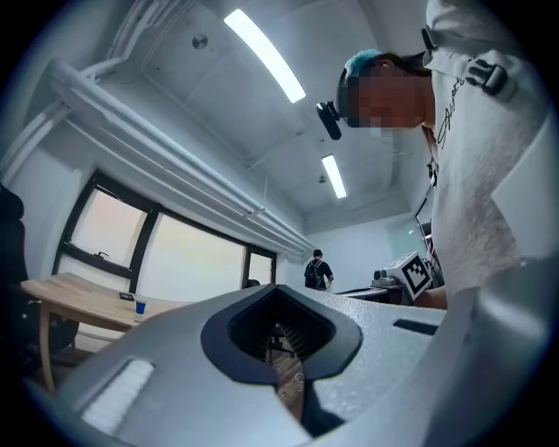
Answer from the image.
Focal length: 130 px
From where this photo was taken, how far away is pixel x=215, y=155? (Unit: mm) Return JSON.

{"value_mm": 1863}

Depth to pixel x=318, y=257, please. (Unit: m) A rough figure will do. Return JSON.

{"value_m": 2.73}

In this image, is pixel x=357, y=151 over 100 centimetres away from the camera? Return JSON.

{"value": true}

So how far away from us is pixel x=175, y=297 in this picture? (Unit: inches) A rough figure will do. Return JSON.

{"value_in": 50}

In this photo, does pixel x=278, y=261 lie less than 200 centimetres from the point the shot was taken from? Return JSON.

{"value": false}

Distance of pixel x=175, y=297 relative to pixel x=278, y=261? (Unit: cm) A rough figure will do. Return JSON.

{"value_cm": 222}

